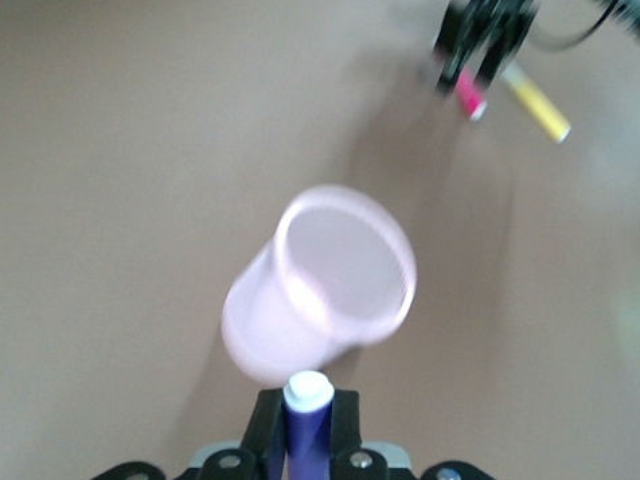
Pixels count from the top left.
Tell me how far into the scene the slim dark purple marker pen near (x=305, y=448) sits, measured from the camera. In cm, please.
15.4 centimetres

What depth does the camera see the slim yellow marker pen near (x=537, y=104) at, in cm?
77.3 centimetres

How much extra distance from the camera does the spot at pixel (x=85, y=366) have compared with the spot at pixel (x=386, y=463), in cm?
18.1 centimetres

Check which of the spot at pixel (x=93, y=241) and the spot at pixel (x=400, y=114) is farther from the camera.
the spot at pixel (x=400, y=114)

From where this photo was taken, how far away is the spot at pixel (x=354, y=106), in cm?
55.3 centimetres

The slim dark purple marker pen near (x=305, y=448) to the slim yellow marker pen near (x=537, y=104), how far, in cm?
75.3 centimetres

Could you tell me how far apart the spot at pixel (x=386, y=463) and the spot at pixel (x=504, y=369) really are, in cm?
38.0 centimetres

